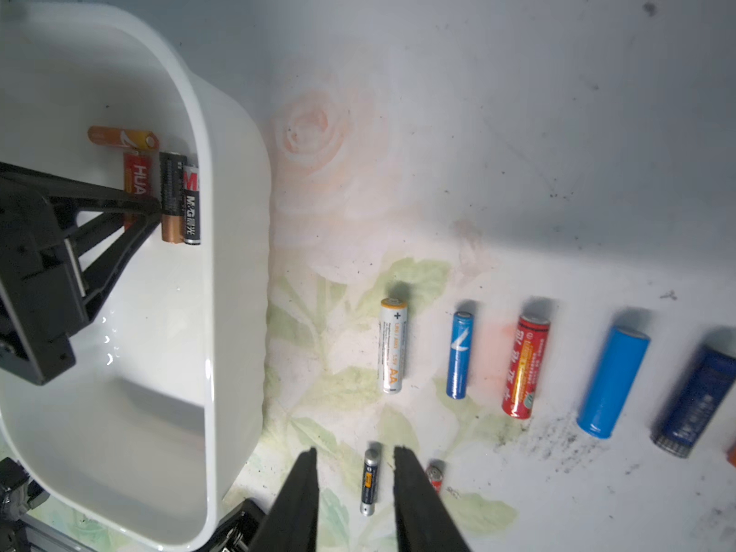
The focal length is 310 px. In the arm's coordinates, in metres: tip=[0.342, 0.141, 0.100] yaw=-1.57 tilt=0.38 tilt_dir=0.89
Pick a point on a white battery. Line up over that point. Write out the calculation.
White battery: pixel (394, 309)
Spot straight below the gripper: (390, 352)
Gap right in the picture ~ 0.001 m
Gap up in the picture ~ 0.023 m
Picture right, in the arm's axes = (cos(yaw), sin(yaw)) = (cos(-1.57), sin(-1.57)) = (0.001, -1.000)
Picture up, in the arm's axes = (-sin(yaw), cos(yaw)) = (1.000, 0.001)
Move = gap right * picture right + gap up * picture up = 0.001 * (0.001, -1.000) + 0.023 * (1.000, 0.001) = (0.023, -0.001) m
New position = tip + move = (0.342, 0.141) + (0.023, -0.001) = (0.365, 0.140) m
Distance to move = sqrt(0.023**2 + (-0.001)**2) = 0.023 m
Lined up before moving (within 0.02 m)? 0.023 >= 0.02, so no
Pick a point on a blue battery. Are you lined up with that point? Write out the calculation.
Blue battery: pixel (627, 343)
Spot straight below the gripper: (390, 352)
Gap right in the picture ~ 0.102 m
Gap up in the picture ~ 0.019 m
Picture right, in the arm's axes = (cos(yaw), sin(yaw)) = (cos(-1.57), sin(-1.57)) = (0.001, -1.000)
Picture up, in the arm's axes = (-sin(yaw), cos(yaw)) = (1.000, 0.001)
Move = gap right * picture right + gap up * picture up = 0.102 * (0.001, -1.000) + 0.019 * (1.000, 0.001) = (0.019, -0.102) m
New position = tip + move = (0.342, 0.141) + (0.019, -0.102) = (0.361, 0.039) m
Distance to move = sqrt(0.019**2 + (-0.102)**2) = 0.104 m
Lined up (within 0.02 m)? 0.104 >= 0.02, so no
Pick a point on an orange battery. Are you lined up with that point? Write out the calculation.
Orange battery: pixel (112, 136)
Spot straight below the gripper: (390, 352)
Gap right in the picture ~ -0.168 m
Gap up in the picture ~ 0.107 m
Picture right, in the arm's axes = (cos(yaw), sin(yaw)) = (cos(-1.57), sin(-1.57)) = (0.001, -1.000)
Picture up, in the arm's axes = (-sin(yaw), cos(yaw)) = (1.000, 0.001)
Move = gap right * picture right + gap up * picture up = -0.168 * (0.001, -1.000) + 0.107 * (1.000, 0.001) = (0.107, 0.168) m
New position = tip + move = (0.342, 0.141) + (0.107, 0.168) = (0.449, 0.309) m
Distance to move = sqrt(0.107**2 + 0.168**2) = 0.199 m
Lined up (within 0.02 m)? 0.199 >= 0.02, so no
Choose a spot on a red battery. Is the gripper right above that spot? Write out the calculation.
Red battery: pixel (532, 332)
Spot straight below the gripper: (390, 352)
Gap right in the picture ~ 0.065 m
Gap up in the picture ~ 0.019 m
Picture right, in the arm's axes = (cos(yaw), sin(yaw)) = (cos(-1.57), sin(-1.57)) = (0.001, -1.000)
Picture up, in the arm's axes = (-sin(yaw), cos(yaw)) = (1.000, 0.001)
Move = gap right * picture right + gap up * picture up = 0.065 * (0.001, -1.000) + 0.019 * (1.000, 0.001) = (0.019, -0.065) m
New position = tip + move = (0.342, 0.141) + (0.019, -0.065) = (0.361, 0.076) m
Distance to move = sqrt(0.019**2 + (-0.065)**2) = 0.068 m
Lined up (within 0.02 m)? 0.068 >= 0.02, so no
